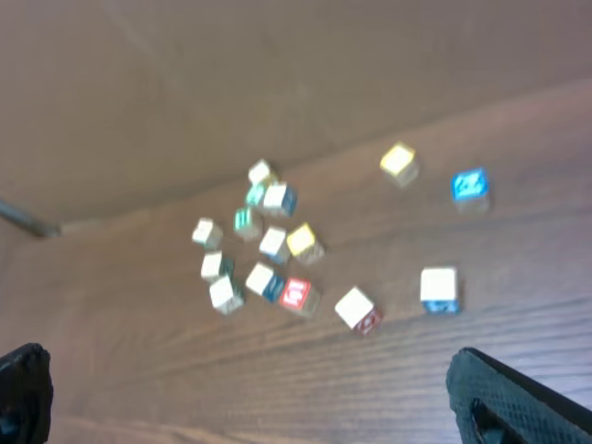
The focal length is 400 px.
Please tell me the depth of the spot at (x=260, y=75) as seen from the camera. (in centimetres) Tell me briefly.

The camera is separated from the spot at (x=260, y=75) by 49.2 cm.

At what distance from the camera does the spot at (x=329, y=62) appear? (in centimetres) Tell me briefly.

The spot at (x=329, y=62) sits 46.7 cm from the camera.

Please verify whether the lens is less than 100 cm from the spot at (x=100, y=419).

yes

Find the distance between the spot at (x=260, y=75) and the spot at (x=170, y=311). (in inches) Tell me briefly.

The straight-line distance between the spot at (x=260, y=75) and the spot at (x=170, y=311) is 13.7 in.

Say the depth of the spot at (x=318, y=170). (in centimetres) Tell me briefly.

The depth of the spot at (x=318, y=170) is 57.9 cm.

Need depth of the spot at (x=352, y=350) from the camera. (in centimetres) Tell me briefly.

The spot at (x=352, y=350) is at a depth of 41.3 cm.

